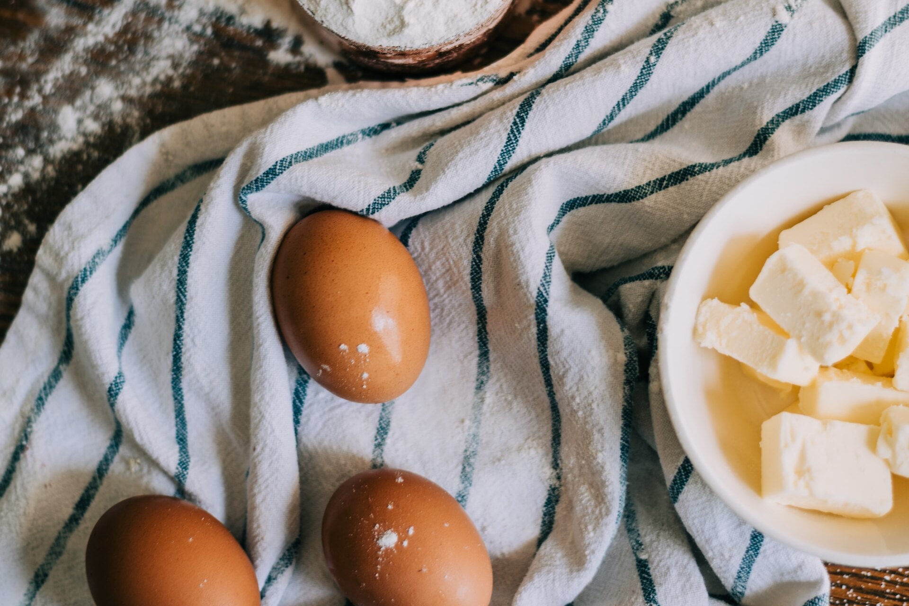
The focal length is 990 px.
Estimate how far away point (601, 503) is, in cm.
30.1
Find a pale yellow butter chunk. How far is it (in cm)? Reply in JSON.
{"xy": [753, 342], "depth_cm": 27.5}
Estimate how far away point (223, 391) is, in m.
0.318
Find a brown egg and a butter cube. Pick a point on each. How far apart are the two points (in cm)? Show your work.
Brown egg: pixel (352, 306), depth ~ 27.9 cm
Butter cube: pixel (812, 304), depth ~ 26.8 cm
Difference in the image plane ~ 12.5 cm
Depth difference = 27.9 - 26.8 = 1.1 cm
Straight-line distance = sqrt(difference in the image plane**2 + depth difference**2) = sqrt(12.5**2 + 1.1**2) = 12.5 cm
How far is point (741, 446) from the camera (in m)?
0.287
